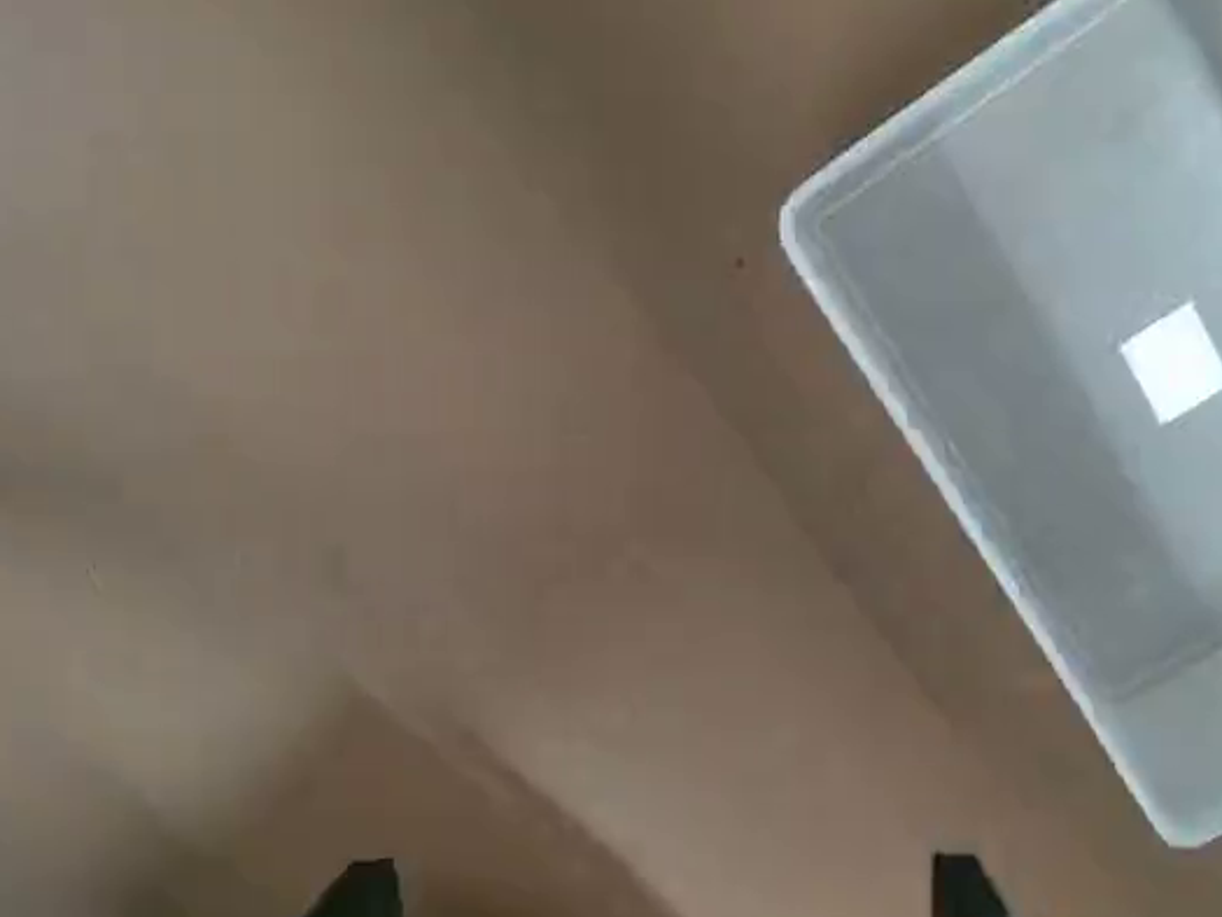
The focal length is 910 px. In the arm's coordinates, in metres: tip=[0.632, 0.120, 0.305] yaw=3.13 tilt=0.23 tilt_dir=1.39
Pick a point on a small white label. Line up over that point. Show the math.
Small white label: pixel (1174, 360)
Going straight down, the gripper lands at: (731, 453)
Error right in the image ≈ 0.202 m
Error up in the image ≈ 0.044 m
Image right, in the arm's axes = (cos(yaw), sin(yaw)) = (cos(3.13), sin(3.13)) = (-1.000, 0.012)
Image up, in the arm's axes = (-sin(yaw), cos(yaw)) = (-0.012, -1.000)
Move = error right × image right + error up × image up = 0.202 × (-1.000, 0.012) + 0.044 × (-0.012, -1.000) = (-0.203, -0.042) m
Goal = tip + move = (0.632, 0.120) + (-0.203, -0.042) = (0.429, 0.078) m
Length of the move = √((-0.203)² + (-0.042)²) = 0.207 m
Lined up before the move (within 0.02 m)? 0.207 ≥ 0.02, so no
